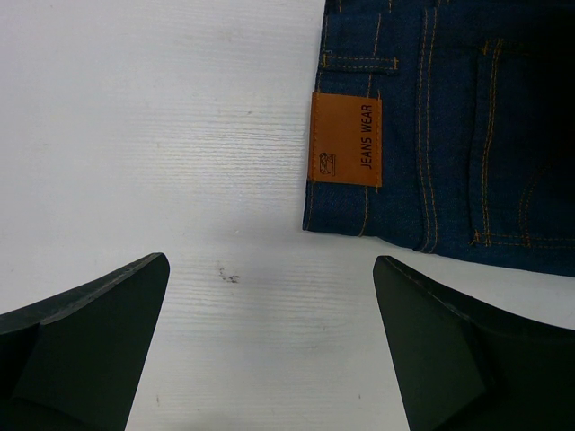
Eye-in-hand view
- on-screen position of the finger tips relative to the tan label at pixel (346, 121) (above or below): Below.
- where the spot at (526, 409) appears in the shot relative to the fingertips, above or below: Below.
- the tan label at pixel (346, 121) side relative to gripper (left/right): Right.
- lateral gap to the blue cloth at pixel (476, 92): Right 15.2 centimetres.
